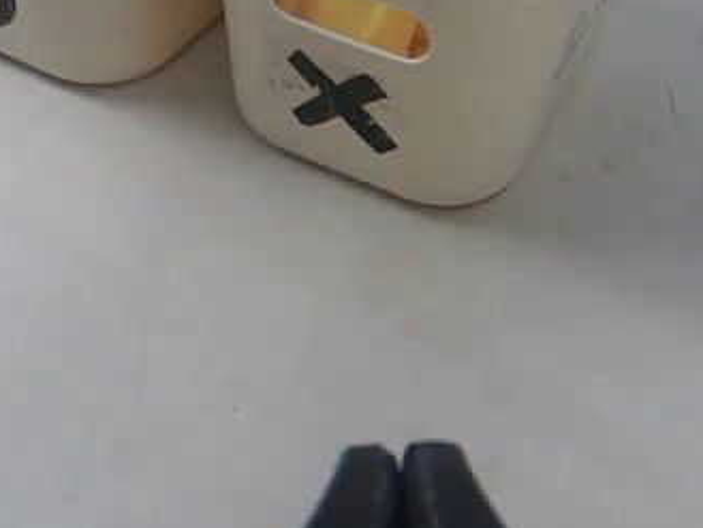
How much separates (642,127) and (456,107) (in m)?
0.163

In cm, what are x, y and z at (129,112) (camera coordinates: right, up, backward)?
(-11.5, 7.9, -55.3)

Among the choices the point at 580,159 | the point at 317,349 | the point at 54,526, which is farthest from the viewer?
the point at 580,159

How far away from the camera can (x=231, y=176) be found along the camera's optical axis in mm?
527

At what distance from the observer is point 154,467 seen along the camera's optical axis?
16.54 inches

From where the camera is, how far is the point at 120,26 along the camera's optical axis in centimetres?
53.2

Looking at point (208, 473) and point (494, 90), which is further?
point (494, 90)

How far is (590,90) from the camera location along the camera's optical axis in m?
0.590

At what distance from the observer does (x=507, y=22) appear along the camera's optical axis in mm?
417

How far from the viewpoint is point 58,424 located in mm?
431

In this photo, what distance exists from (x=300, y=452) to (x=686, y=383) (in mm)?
173

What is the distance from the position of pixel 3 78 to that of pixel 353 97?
206 millimetres

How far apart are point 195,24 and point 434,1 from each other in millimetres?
197

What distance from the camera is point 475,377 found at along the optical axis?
457mm

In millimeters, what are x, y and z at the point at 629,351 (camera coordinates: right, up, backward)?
(125, -39, -470)

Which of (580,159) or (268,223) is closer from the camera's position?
(268,223)

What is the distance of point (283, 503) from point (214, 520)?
2.7 centimetres

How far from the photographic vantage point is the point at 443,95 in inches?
17.79

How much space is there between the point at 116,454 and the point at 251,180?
16.1 centimetres

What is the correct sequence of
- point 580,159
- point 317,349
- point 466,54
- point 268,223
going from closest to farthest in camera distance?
1. point 466,54
2. point 317,349
3. point 268,223
4. point 580,159

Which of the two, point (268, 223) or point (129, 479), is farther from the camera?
point (268, 223)

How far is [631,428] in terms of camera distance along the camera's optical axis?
444 mm

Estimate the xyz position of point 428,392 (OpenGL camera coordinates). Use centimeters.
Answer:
(3.3, -5.5, -45.0)
